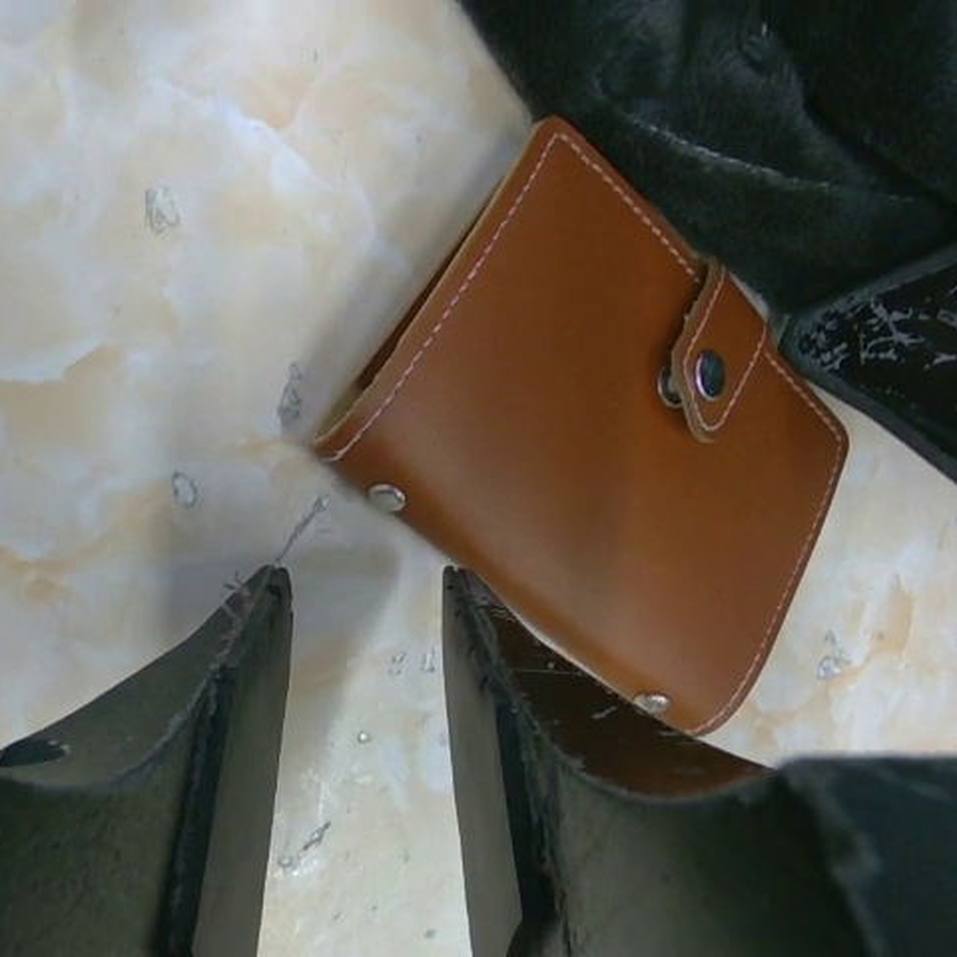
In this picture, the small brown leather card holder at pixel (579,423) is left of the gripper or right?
right

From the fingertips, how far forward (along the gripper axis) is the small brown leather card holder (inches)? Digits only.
1.2

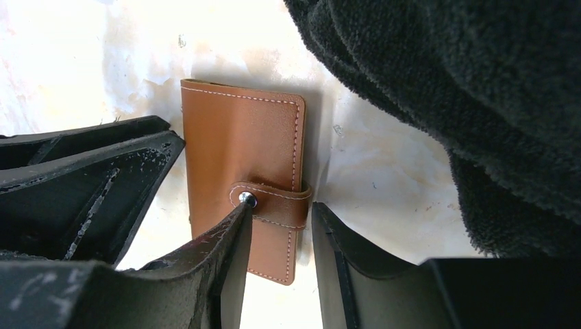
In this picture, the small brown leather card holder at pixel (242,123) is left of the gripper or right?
left

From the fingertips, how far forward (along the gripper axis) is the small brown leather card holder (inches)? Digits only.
1.3

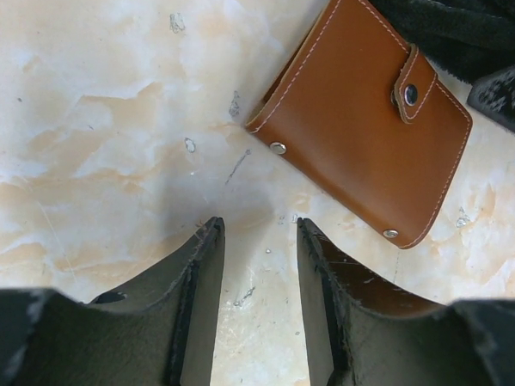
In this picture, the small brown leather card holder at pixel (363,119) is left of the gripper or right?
right

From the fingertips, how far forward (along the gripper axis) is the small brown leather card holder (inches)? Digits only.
1.7

